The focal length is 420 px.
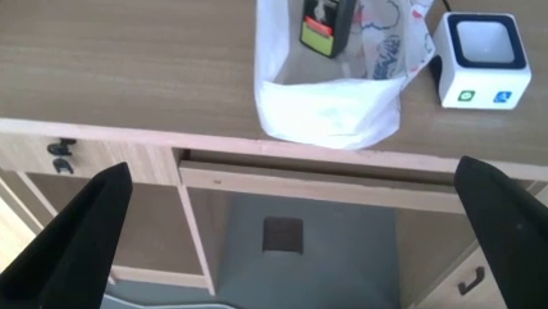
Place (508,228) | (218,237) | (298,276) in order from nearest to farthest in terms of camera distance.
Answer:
(508,228) → (218,237) → (298,276)

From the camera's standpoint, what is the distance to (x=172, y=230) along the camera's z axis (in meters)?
1.055

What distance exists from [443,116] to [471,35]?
103 mm

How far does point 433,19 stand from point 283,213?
0.732 metres

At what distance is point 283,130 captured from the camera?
45.9cm

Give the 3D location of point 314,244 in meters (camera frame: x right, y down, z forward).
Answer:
(0.110, 0.256, 1.196)

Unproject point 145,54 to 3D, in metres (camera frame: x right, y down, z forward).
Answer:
(-0.178, -0.136, 0.582)

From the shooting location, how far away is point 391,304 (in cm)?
109.7

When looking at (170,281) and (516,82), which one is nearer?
(516,82)

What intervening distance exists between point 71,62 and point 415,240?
0.835 metres

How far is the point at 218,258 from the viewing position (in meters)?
1.089

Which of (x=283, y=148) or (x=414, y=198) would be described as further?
(x=414, y=198)

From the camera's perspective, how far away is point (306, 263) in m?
1.160

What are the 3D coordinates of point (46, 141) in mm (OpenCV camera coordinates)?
(-302, -17, 544)

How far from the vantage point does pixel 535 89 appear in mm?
580

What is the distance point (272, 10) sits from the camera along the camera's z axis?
0.465 m

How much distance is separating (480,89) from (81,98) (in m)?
0.488

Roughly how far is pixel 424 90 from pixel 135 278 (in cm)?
86.9

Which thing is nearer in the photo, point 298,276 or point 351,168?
point 351,168

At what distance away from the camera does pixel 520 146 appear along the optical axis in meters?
0.517

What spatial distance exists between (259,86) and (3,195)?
53.3 centimetres

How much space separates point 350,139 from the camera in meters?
0.469

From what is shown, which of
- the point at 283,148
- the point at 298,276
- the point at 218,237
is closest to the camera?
the point at 283,148
